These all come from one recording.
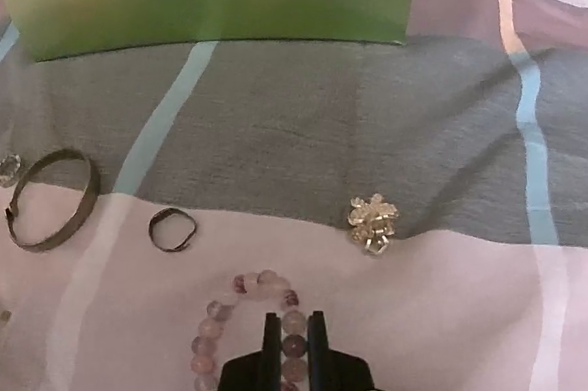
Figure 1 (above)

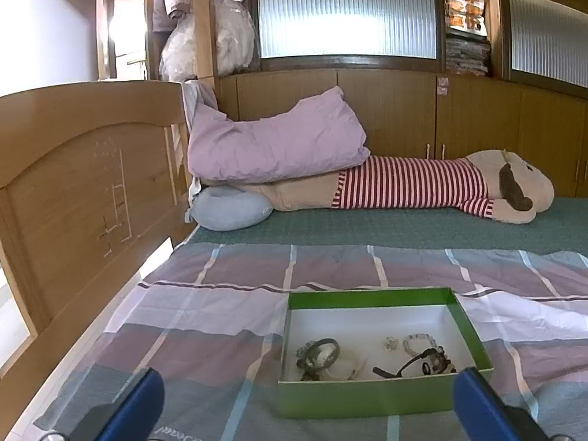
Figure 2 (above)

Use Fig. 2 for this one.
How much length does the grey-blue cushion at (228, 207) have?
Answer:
close to 239 mm
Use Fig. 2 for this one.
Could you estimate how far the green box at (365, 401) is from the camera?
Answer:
Depth: 413 mm.
